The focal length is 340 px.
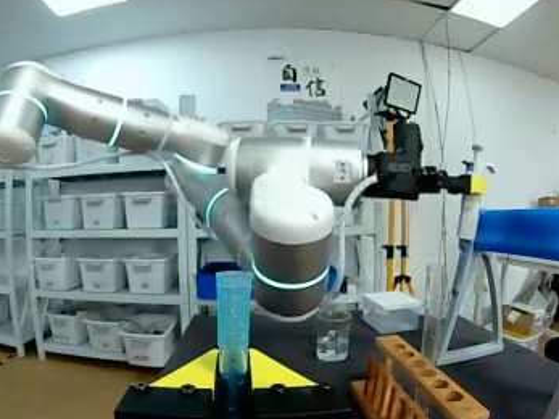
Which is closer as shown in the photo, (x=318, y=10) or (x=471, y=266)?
(x=471, y=266)

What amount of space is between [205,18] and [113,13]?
0.742 meters

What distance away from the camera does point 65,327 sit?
1.922 metres

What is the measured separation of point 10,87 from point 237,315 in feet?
1.952

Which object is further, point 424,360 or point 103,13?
point 103,13

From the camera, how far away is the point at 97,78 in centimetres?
249.4

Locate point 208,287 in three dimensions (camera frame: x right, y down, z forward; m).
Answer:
(-0.412, 0.458, 1.929)

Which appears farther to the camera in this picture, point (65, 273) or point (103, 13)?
point (103, 13)

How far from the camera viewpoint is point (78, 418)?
1267 millimetres

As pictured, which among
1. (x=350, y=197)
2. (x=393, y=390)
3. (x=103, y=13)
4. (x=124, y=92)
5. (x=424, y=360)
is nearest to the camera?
(x=393, y=390)

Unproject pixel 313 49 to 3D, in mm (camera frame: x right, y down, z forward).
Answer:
(316, -1352, 2648)

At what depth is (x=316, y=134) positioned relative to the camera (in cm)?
210.8

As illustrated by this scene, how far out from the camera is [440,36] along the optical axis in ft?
8.518

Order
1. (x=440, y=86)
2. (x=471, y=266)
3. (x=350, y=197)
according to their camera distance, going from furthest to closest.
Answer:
(x=440, y=86), (x=471, y=266), (x=350, y=197)

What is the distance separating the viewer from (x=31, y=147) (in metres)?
0.458

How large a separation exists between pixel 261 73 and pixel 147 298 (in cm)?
191.3

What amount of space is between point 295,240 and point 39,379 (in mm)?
2187

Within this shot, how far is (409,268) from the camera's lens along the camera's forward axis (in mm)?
2638

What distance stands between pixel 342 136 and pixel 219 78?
1158mm

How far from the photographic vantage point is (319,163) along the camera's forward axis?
0.446 meters

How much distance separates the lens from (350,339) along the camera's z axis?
67.6 cm

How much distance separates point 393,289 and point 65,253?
250.2 centimetres

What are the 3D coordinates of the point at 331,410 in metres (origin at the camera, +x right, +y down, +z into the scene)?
(0.015, 0.051, 0.075)
